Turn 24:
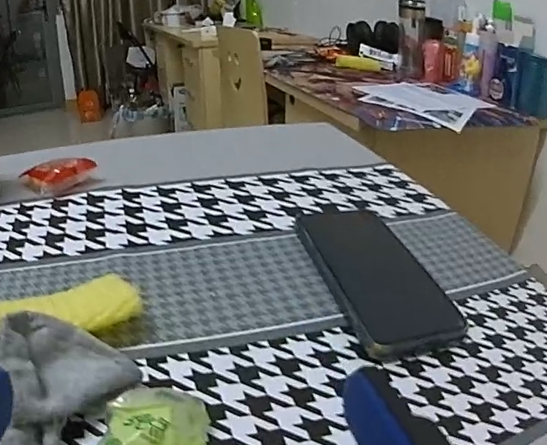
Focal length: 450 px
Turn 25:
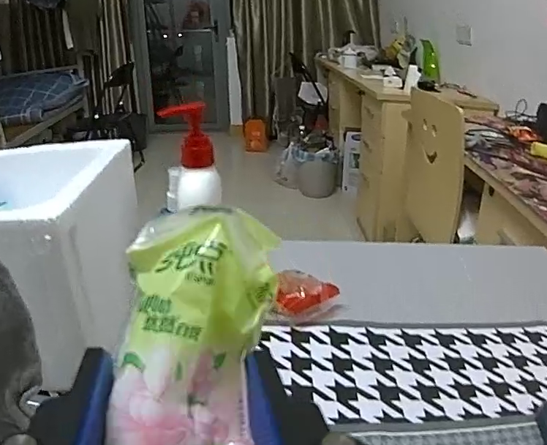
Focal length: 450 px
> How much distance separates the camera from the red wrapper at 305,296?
approximately 408 millimeters
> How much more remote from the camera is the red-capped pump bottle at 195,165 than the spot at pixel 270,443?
approximately 270 millimeters
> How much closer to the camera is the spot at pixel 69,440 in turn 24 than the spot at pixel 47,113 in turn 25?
2611 millimeters
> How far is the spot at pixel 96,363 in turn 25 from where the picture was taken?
approximately 97 millimeters
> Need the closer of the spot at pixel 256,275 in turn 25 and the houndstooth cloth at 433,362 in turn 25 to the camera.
the spot at pixel 256,275 in turn 25
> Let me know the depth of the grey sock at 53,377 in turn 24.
approximately 186 millimeters
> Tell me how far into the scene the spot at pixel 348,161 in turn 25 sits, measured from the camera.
approximately 2578 millimeters
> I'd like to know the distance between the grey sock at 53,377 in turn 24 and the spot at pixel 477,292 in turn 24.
approximately 294 millimeters
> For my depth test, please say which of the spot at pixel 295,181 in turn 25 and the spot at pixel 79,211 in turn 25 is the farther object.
the spot at pixel 295,181 in turn 25
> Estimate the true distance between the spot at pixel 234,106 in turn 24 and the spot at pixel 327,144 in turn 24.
approximately 773 millimeters
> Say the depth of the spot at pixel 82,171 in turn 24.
approximately 427 millimeters
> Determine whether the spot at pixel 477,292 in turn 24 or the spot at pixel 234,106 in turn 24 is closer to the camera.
the spot at pixel 477,292 in turn 24
